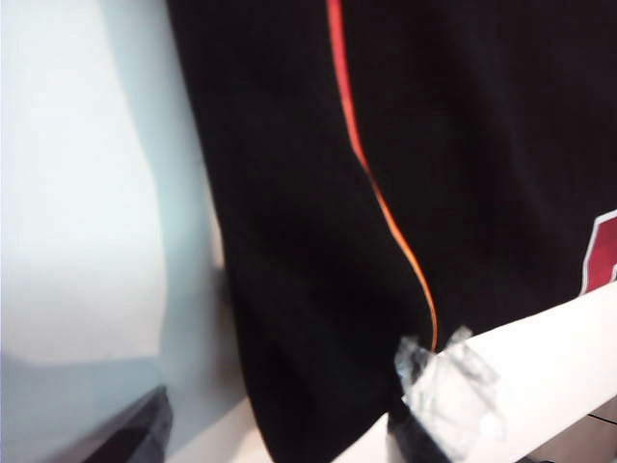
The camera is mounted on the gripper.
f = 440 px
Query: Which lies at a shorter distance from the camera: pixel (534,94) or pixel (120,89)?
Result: pixel (120,89)
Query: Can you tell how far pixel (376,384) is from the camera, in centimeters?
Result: roughly 11.8 centimeters
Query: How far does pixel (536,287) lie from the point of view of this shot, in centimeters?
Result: roughly 16.6 centimeters
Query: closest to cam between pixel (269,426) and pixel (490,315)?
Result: pixel (269,426)
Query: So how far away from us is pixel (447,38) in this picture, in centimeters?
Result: roughly 11.3 centimeters
